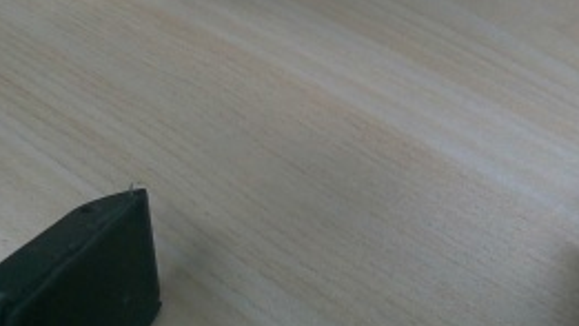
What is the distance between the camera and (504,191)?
10.3cm

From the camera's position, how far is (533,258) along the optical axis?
0.095 meters

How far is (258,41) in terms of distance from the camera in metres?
0.130

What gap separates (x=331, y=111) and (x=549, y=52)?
0.060m

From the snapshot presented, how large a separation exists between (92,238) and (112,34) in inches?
3.32

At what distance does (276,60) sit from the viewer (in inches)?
4.97

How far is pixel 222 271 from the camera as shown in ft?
0.331

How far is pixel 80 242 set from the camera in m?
0.066

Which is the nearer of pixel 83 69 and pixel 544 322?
pixel 544 322

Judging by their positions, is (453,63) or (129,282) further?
(453,63)

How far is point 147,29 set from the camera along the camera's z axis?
0.444 feet

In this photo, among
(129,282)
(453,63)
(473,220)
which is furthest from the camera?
(453,63)

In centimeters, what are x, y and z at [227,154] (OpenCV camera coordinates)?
(-1.4, -0.2, 11.4)

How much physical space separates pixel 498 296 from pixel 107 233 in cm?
7.3

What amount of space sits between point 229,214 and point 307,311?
0.090 feet

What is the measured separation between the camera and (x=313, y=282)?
3.85 inches

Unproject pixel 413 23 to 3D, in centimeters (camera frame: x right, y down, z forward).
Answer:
(3.4, -3.8, 12.8)

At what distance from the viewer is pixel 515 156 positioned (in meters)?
0.106

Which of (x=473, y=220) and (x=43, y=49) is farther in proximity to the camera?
(x=43, y=49)

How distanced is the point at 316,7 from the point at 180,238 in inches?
2.85

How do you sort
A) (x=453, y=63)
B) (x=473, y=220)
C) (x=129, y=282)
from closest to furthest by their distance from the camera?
(x=129, y=282)
(x=473, y=220)
(x=453, y=63)

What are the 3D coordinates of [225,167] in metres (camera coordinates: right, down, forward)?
(-0.014, 0.001, 0.113)
